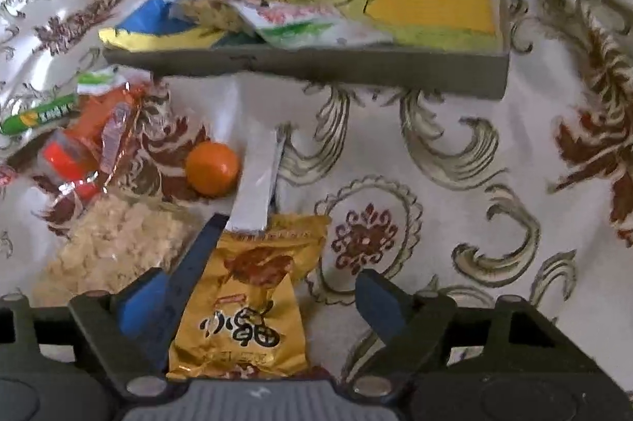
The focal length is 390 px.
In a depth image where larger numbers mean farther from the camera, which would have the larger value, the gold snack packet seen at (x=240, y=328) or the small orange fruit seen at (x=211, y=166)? the small orange fruit
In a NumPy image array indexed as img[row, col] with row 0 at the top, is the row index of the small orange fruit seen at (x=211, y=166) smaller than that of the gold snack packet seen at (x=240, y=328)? yes
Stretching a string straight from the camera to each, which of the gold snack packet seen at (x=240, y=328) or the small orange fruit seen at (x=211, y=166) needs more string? the small orange fruit
